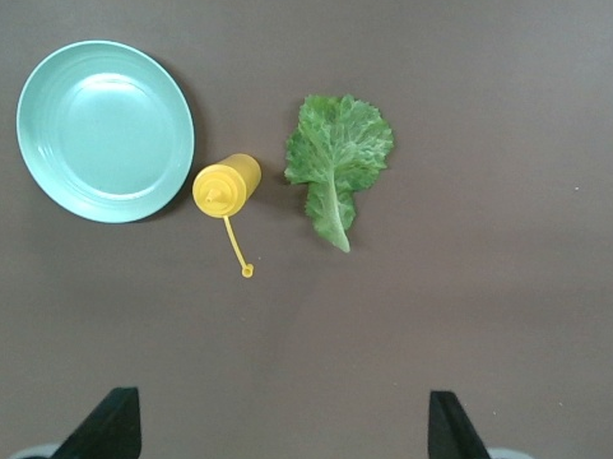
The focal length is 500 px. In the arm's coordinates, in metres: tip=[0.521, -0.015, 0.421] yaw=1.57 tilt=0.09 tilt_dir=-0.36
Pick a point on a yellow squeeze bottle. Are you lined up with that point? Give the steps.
Yellow squeeze bottle: pixel (226, 182)
Going straight down, the gripper lands at: (320, 204)
Gap right in the picture ≈ -0.077 m
Gap up in the picture ≈ 0.040 m
Picture right, in the arm's axes = (cos(yaw), sin(yaw)) = (cos(1.57), sin(1.57)) = (0.001, 1.000)
Picture up, in the arm's axes = (-sin(yaw), cos(yaw)) = (-1.000, 0.001)
Move = gap right × picture right + gap up × picture up = -0.077 × (0.001, 1.000) + 0.040 × (-1.000, 0.001) = (-0.040, -0.077) m
Target = tip + move = (0.521, -0.015) + (-0.040, -0.077) = (0.481, -0.092) m
Length of the move = √((-0.040)² + (-0.077)²) = 0.087 m
Lined up (within 0.02 m)? 0.087 ≥ 0.02, so no
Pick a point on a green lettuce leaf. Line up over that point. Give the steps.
Green lettuce leaf: pixel (339, 144)
Going straight down, the gripper lands at: (320, 204)
Gap right in the picture ≈ 0.022 m
Gap up in the picture ≈ 0.066 m
Picture right, in the arm's axes = (cos(yaw), sin(yaw)) = (cos(1.57), sin(1.57)) = (0.001, 1.000)
Picture up, in the arm's axes = (-sin(yaw), cos(yaw)) = (-1.000, 0.001)
Move = gap right × picture right + gap up × picture up = 0.022 × (0.001, 1.000) + 0.066 × (-1.000, 0.001) = (-0.066, 0.022) m
Target = tip + move = (0.521, -0.015) + (-0.066, 0.022) = (0.455, 0.007) m
Length of the move = √((-0.066)² + 0.022²) = 0.070 m
Lined up to begin with (within 0.02 m)? 0.070 ≥ 0.02, so no
